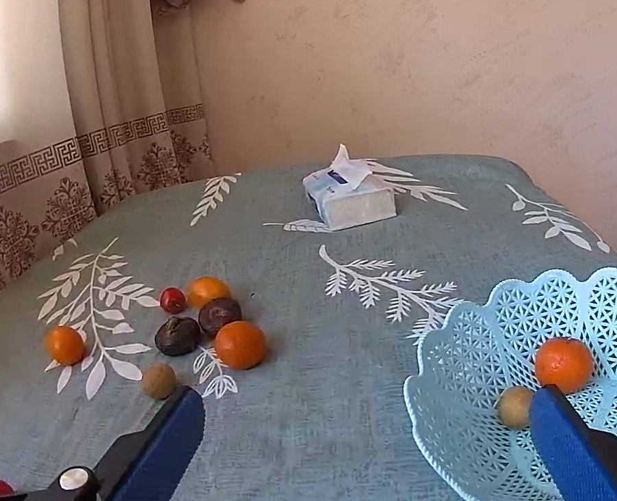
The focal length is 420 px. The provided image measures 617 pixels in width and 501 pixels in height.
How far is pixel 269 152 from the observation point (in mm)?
1408

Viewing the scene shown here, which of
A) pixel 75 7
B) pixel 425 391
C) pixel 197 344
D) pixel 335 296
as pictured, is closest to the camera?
pixel 425 391

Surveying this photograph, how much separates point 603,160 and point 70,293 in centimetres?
160.5

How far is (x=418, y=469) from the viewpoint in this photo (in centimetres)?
20.2

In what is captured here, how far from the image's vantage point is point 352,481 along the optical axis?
20.4 centimetres

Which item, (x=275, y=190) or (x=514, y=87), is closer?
(x=275, y=190)

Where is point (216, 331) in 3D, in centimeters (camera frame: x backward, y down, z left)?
(-35.2, 6.8, 8.0)

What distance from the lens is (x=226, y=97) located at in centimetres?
135.4

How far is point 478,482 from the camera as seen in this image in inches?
6.30

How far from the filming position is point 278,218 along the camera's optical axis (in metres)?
0.605

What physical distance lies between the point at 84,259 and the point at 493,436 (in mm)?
588

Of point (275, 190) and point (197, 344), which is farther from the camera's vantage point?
point (275, 190)

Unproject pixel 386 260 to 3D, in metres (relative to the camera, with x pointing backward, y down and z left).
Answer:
(-0.440, 0.011, -0.082)

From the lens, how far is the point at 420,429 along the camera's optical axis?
0.565 feet

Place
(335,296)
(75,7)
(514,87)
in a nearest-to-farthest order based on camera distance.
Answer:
(335,296) → (75,7) → (514,87)

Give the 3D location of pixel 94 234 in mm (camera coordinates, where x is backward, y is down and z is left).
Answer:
(-676, -32, 379)

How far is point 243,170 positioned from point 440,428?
1344 mm

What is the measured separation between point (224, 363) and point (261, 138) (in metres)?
1.172

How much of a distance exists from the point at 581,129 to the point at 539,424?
4.909 ft

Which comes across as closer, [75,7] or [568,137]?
[75,7]

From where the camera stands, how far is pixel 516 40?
113.3 centimetres

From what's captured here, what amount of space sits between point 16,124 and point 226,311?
643 millimetres

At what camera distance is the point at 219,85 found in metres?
1.341
